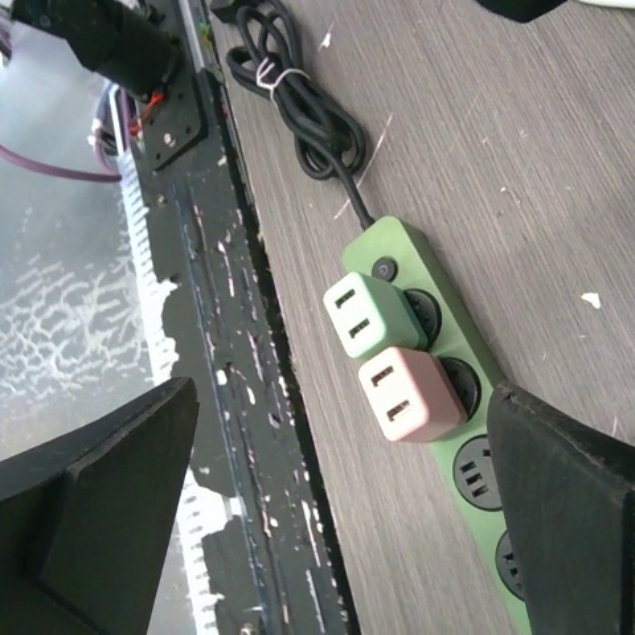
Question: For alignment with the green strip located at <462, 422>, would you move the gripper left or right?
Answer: Right.

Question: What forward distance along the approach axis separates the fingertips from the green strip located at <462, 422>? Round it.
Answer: 6 centimeters.

